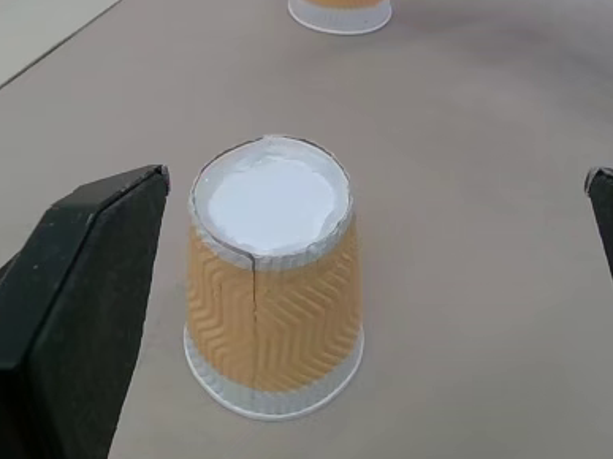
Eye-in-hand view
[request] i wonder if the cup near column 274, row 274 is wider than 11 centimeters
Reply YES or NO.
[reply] NO
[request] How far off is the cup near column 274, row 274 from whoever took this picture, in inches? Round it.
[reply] 7 inches
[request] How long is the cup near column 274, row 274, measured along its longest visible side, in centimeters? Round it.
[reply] 10 centimeters
